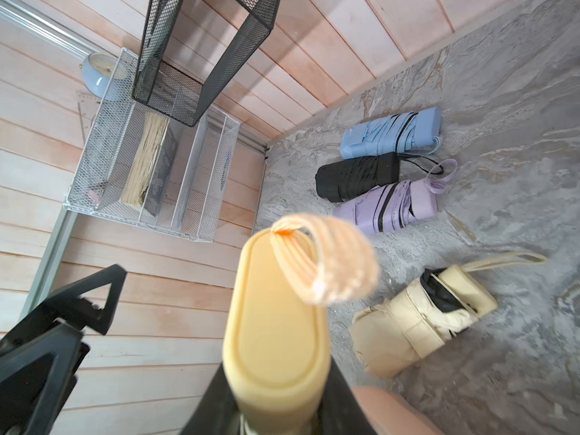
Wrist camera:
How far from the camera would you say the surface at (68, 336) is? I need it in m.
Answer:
0.157 m.
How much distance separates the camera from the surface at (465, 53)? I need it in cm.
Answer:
37.3 cm.
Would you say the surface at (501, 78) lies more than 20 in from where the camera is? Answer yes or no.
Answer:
No.
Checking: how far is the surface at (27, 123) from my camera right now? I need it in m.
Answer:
0.494 m.
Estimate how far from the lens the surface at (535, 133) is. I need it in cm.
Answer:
28.6 cm.
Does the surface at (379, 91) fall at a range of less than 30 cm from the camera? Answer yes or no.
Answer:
No.
